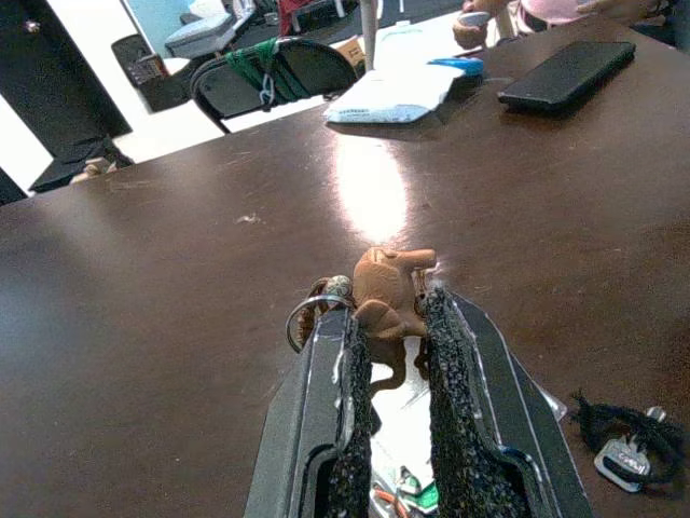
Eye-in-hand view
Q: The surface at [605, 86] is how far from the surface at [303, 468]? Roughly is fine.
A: 53cm
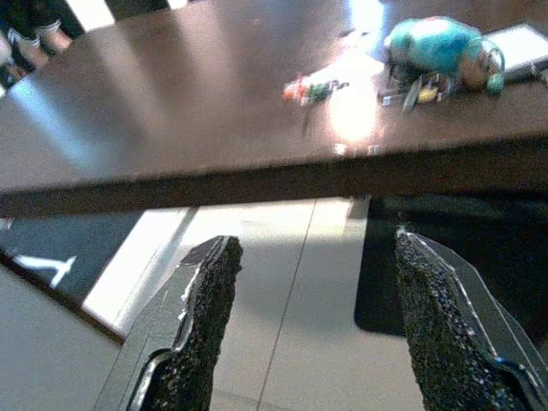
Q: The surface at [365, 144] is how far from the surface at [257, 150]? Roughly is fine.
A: 11cm
